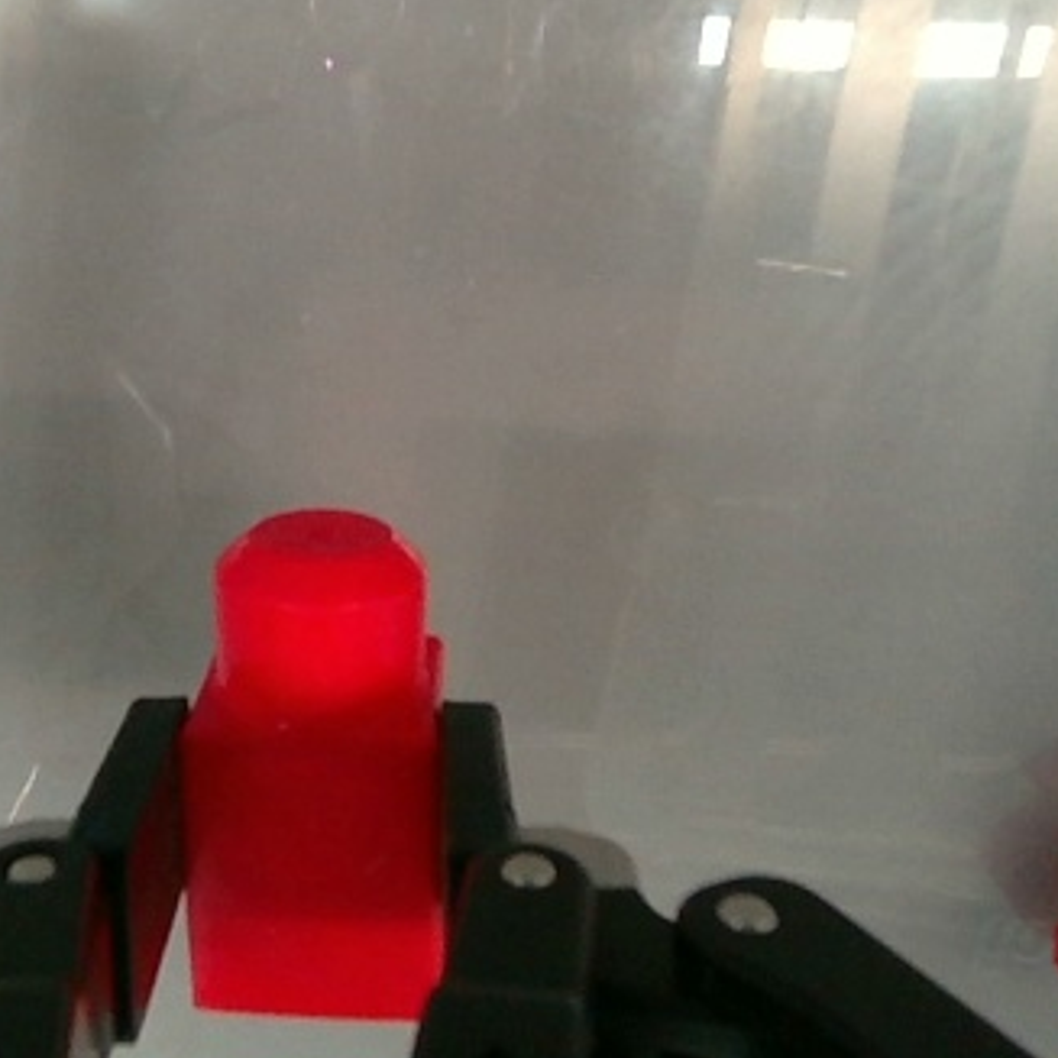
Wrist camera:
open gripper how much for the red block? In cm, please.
3.0cm.

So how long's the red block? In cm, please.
6.0cm.

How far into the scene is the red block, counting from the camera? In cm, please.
14.5cm.

